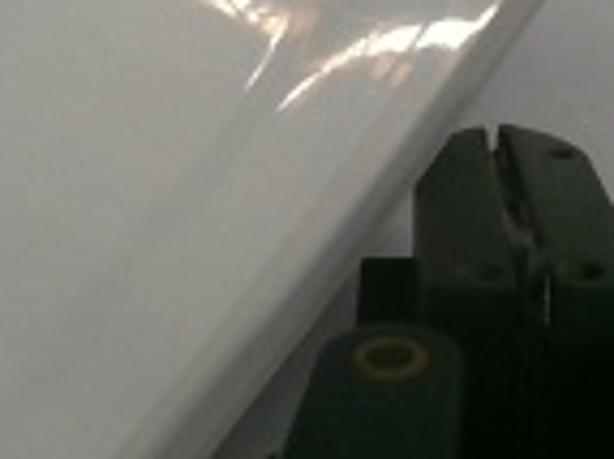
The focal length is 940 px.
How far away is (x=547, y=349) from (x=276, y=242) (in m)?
0.068

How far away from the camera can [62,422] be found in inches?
5.29

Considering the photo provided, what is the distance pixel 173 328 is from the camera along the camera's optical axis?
136 mm

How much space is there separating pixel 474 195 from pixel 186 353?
56 mm

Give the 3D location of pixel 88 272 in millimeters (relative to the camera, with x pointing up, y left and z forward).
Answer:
(-6, 31, 141)

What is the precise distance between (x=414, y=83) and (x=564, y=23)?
35 millimetres

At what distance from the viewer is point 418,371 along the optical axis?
7.1cm

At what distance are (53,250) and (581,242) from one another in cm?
8.7

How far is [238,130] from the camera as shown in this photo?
0.477 ft

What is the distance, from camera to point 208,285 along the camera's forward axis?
138 mm

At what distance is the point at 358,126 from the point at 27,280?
0.174 feet

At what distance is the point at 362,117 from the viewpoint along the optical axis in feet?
0.444

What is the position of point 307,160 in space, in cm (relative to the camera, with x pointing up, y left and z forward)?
(1.0, 0.0, 14.0)

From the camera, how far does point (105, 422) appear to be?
13.3 cm

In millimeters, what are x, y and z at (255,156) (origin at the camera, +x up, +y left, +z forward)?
(11, 7, 144)

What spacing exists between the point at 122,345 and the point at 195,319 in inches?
0.42

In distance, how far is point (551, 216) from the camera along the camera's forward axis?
0.284 feet

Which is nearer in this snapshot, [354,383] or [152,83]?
[354,383]

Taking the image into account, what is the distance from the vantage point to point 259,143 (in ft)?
0.473
